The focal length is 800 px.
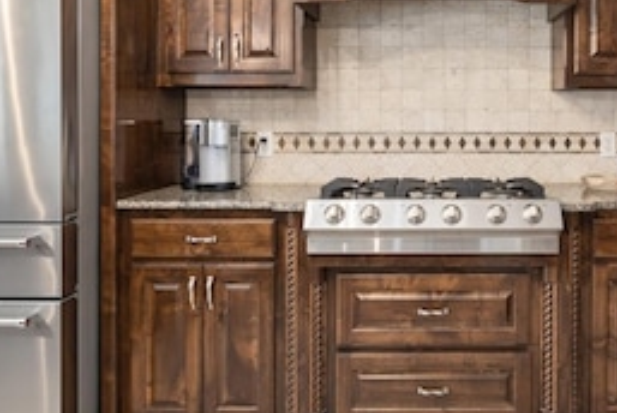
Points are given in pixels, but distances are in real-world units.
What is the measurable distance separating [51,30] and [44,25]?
0.03 meters

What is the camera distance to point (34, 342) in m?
2.78

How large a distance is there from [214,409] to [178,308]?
1.28ft

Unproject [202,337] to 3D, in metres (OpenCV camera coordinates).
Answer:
(-0.37, 0.47, 3.04)

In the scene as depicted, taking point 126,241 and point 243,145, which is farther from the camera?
point 243,145

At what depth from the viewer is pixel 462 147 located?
351cm

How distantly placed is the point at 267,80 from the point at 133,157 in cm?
60

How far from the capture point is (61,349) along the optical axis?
280 centimetres

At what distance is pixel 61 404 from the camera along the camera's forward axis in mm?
2814

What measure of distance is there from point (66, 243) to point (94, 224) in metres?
0.19

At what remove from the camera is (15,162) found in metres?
2.73

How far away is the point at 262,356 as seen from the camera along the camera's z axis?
3008mm

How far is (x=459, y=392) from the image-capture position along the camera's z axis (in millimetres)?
2909

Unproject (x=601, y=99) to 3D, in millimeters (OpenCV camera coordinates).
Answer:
(1313, -477, 3421)

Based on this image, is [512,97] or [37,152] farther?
[512,97]

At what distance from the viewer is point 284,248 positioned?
295 cm

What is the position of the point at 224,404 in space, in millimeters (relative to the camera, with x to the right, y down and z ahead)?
(-289, 711, 3053)

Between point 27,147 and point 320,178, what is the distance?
1296mm

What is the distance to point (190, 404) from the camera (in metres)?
3.06

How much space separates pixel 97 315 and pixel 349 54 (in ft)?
4.91

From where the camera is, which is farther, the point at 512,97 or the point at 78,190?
the point at 512,97
